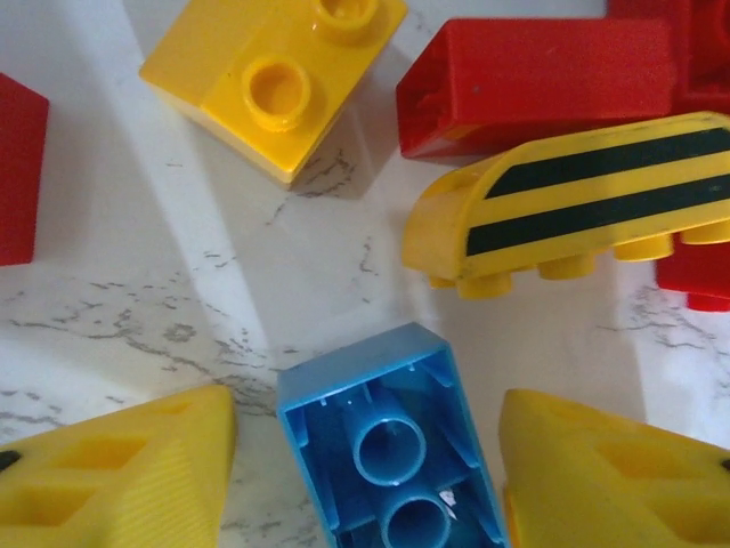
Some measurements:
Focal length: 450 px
A person stands across from the camera looking straight at it. To that person, is the blue lego at pixel <394, 457> on the left or right side of the yellow black-striped curved lego at pixel <582, 206>?

Right

A curtain drawn sideways across the camera's view hides the red lego at pixel <530, 80> sooner than the blue lego at pixel <394, 457>. Was it drawn from the right or left?

Right

If the items were numbered upward starting from the bottom of the picture, which of the yellow black-striped curved lego at pixel <582, 206> or the blue lego at pixel <394, 457> gets the larger number?

The yellow black-striped curved lego

Would the red lego at pixel <530, 80> get closer to the centre if the camera's view shifted right?

Yes

Cutting away the image from the bottom up, is the red lego at pixel <530, 80> gone before the yellow black-striped curved lego at pixel <582, 206>?

No

